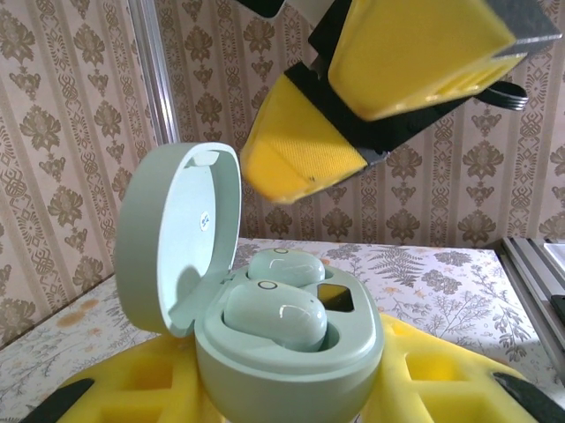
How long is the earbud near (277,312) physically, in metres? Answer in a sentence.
Judging from the image, the earbud near (277,312) is about 0.020 m long.
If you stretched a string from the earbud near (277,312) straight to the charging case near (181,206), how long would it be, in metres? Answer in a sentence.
Measured point to point, the earbud near (277,312) and the charging case near (181,206) are 0.032 m apart.
